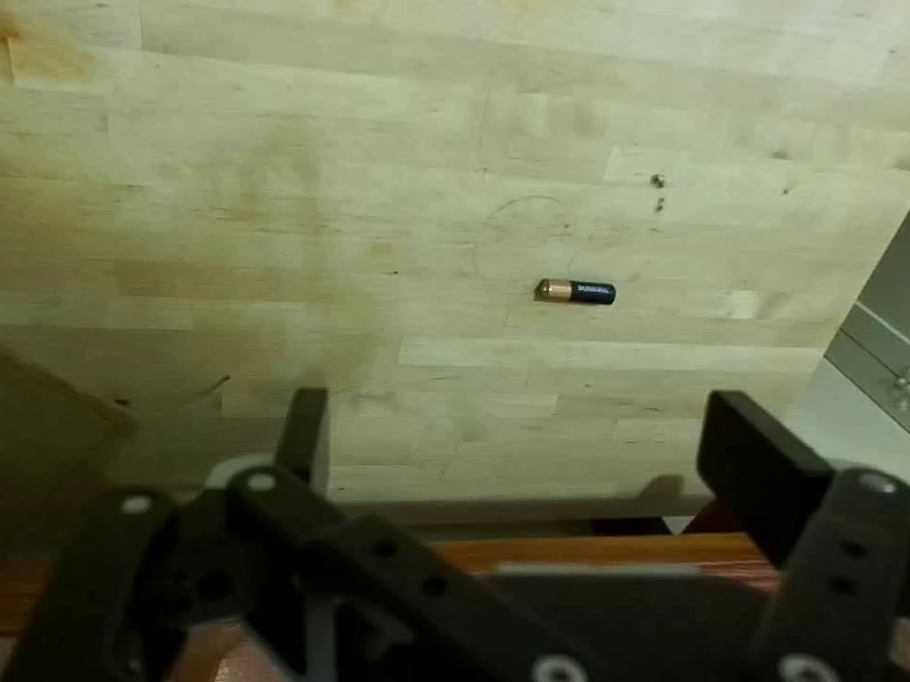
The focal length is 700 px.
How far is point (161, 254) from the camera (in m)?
0.403
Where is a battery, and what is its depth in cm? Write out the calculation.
Pixel: (576, 292)
Edge pixels: (534, 290), (616, 295)
Apparent size = sqrt((616 - 534)**2 + (295 - 290)**2) = 82 px
Physical size ~ 5.5 cm
Depth = focal length * physical size / apparent size = 700 * 5.5 / 82 = 47.0 cm
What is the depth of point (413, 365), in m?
0.478
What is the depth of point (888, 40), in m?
0.395
